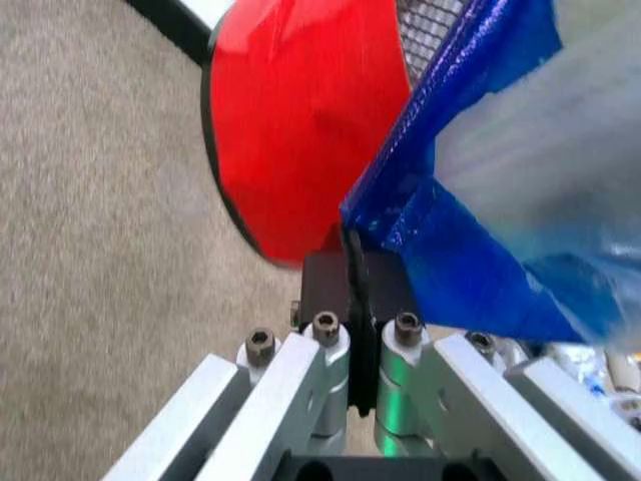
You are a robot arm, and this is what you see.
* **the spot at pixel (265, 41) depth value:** 7.2 inches
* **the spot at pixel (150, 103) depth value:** 16.6 inches
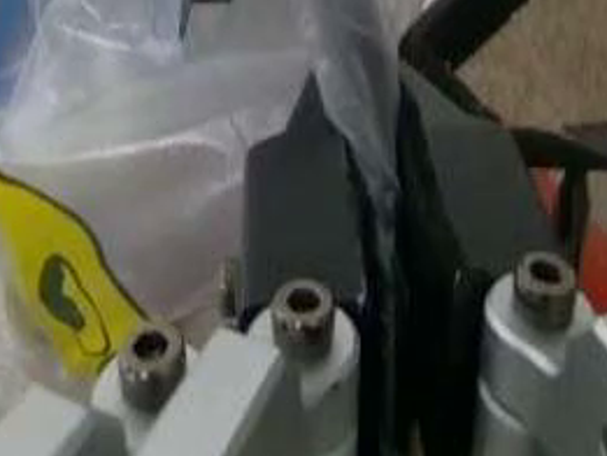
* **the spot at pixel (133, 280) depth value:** 5.9 inches
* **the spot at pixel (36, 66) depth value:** 5.8 inches
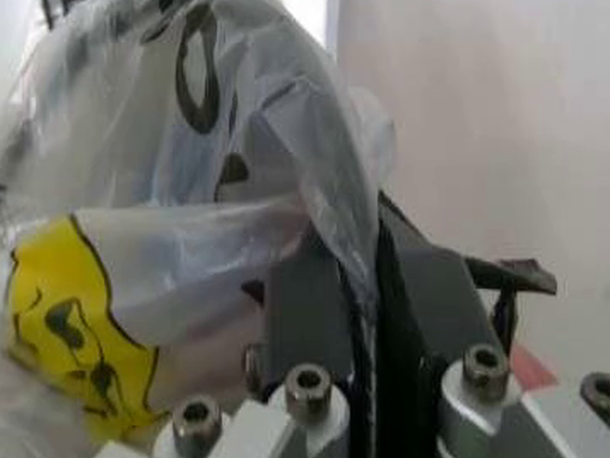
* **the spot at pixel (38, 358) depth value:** 7.0 inches
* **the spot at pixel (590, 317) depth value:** 20.3 inches
